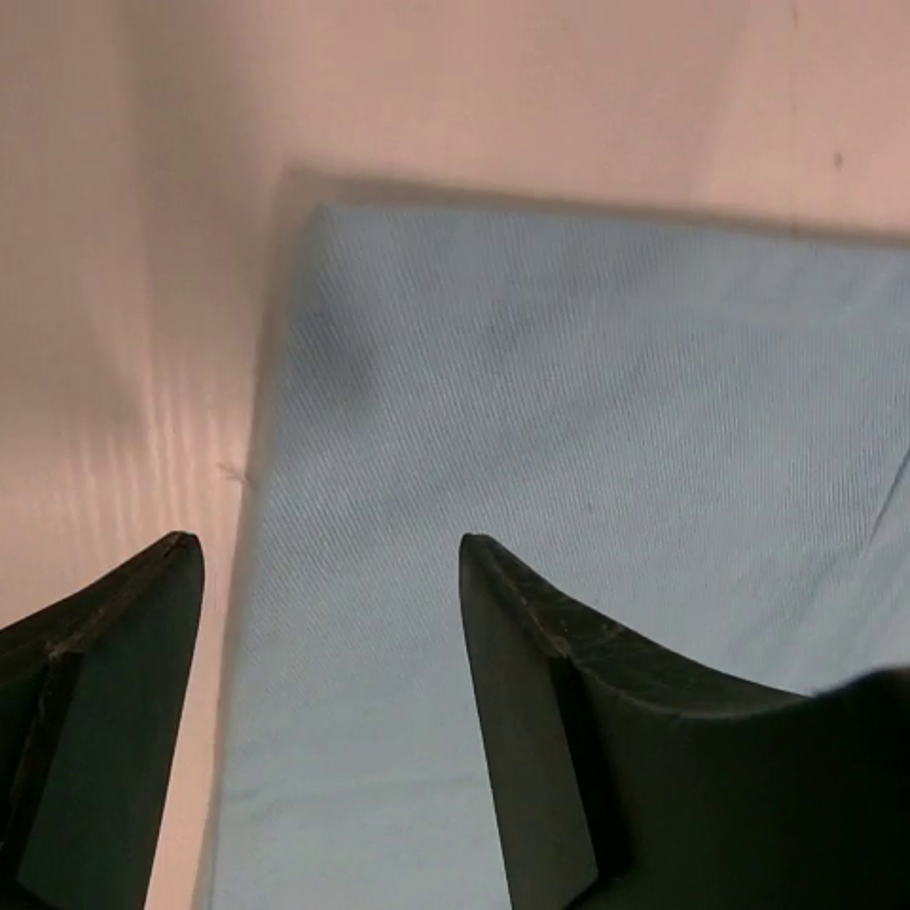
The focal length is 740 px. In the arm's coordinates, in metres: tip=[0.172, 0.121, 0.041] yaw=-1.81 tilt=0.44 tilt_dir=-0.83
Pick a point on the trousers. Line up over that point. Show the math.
Trousers: pixel (600, 418)
Spot straight below the gripper: (299, 467)
Offset right in the picture ≈ 0.080 m
Offset up in the picture ≈ 0.002 m
Picture right, in the arm's axes = (cos(yaw), sin(yaw)) = (cos(-1.81), sin(-1.81)) = (-0.237, -0.972)
Picture up, in the arm's axes = (-sin(yaw), cos(yaw)) = (0.972, -0.237)
Move = offset right × picture right + offset up × picture up = 0.080 × (-0.237, -0.972) + 0.002 × (0.972, -0.237) = (-0.017, -0.078) m
Target = tip + move = (0.172, 0.121) + (-0.017, -0.078) = (0.155, 0.043) m
Length of the move = √((-0.017)² + (-0.078)²) = 0.080 m
Lined up to begin with (within 0.02 m)? 0.080 ≥ 0.02, so no
